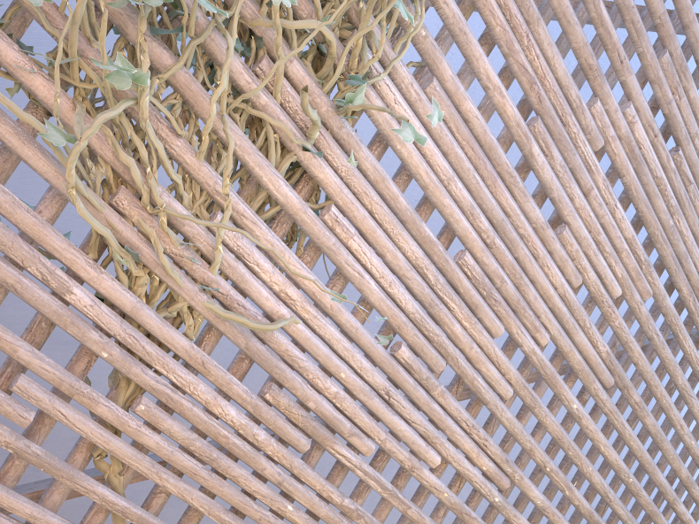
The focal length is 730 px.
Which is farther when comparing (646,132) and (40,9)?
(646,132)

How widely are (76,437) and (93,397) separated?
4.89 ft

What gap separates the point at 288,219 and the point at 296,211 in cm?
6

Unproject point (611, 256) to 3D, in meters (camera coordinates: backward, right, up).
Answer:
(-1.88, 0.62, 0.01)

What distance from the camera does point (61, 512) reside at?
2.43m

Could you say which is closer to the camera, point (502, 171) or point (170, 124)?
point (170, 124)

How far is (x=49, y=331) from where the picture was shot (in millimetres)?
1174

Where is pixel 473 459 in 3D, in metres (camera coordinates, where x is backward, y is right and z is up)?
(-1.63, 0.29, -0.42)

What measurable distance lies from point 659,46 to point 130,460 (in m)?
1.60

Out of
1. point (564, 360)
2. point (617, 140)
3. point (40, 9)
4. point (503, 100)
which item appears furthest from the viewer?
point (564, 360)

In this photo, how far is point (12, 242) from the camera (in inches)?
43.2

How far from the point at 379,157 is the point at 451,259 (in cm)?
24

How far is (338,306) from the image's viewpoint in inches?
55.7

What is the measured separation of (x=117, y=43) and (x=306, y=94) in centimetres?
29

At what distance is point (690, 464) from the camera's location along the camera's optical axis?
2285mm

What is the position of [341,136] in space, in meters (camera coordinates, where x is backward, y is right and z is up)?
(-1.44, -0.01, 0.20)

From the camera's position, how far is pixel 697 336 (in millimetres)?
2246

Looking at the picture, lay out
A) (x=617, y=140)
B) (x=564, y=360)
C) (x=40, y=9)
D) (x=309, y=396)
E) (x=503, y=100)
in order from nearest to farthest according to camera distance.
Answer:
(x=40, y=9)
(x=309, y=396)
(x=503, y=100)
(x=617, y=140)
(x=564, y=360)

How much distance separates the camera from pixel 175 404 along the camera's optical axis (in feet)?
4.00

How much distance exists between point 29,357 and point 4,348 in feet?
0.11

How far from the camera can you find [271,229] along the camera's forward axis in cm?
135

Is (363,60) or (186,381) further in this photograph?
(363,60)

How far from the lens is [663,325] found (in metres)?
2.15
